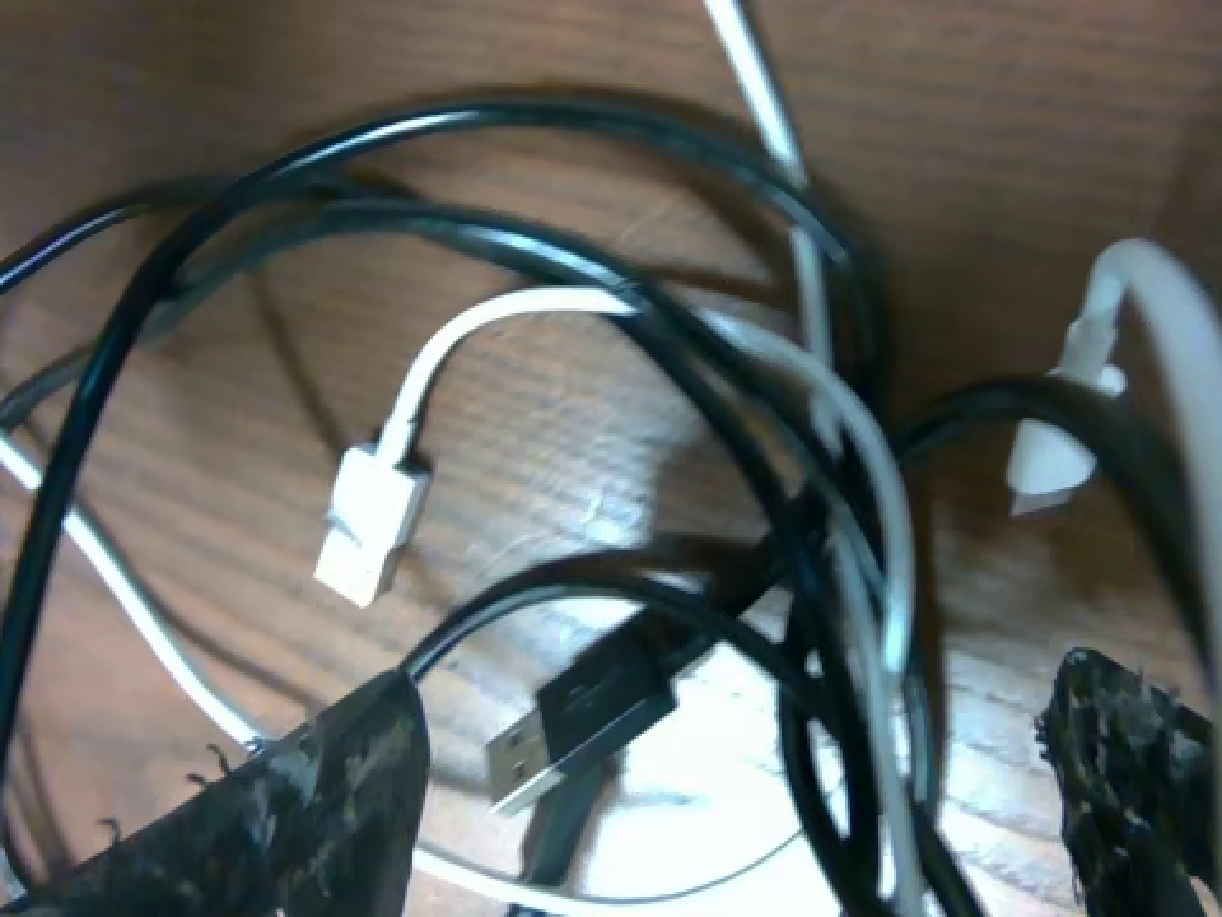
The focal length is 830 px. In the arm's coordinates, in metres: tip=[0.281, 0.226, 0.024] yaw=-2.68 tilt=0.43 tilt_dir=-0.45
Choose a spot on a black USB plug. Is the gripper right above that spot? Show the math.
Black USB plug: at (607, 699)
Where the gripper would land: (764, 680)
Error right in the picture ≈ -0.025 m
Error up in the picture ≈ -0.005 m
Picture right, in the arm's axes = (cos(yaw), sin(yaw)) = (cos(-2.68), sin(-2.68)) = (-0.895, -0.445)
Picture up, in the arm's axes = (-sin(yaw), cos(yaw)) = (0.445, -0.895)
Move = error right × picture right + error up × picture up = -0.025 × (-0.895, -0.445) + (-0.005) × (0.445, -0.895) = (0.020, 0.016) m
Target = tip + move = (0.281, 0.226) + (0.020, 0.016) = (0.301, 0.242) m
Distance to move = √(0.020² + 0.016²) = 0.026 m
Lined up (within 0.02 m)? 0.026 ≥ 0.02, so no
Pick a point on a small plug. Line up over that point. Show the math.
Small plug: at (380, 487)
Where the gripper would land: (764, 680)
Error right in the picture ≈ -0.069 m
Error up in the picture ≈ 0.025 m
Picture right, in the arm's axes = (cos(yaw), sin(yaw)) = (cos(-2.68), sin(-2.68)) = (-0.895, -0.445)
Picture up, in the arm's axes = (-sin(yaw), cos(yaw)) = (0.445, -0.895)
Move = error right × picture right + error up × picture up = -0.069 × (-0.895, -0.445) + 0.025 × (0.445, -0.895) = (0.073, 0.008) m
Target = tip + move = (0.281, 0.226) + (0.073, 0.008) = (0.354, 0.234) m
Distance to move = √(0.073² + 0.008²) = 0.073 m
Lined up to begin with (within 0.02 m)? 0.073 ≥ 0.02, so no
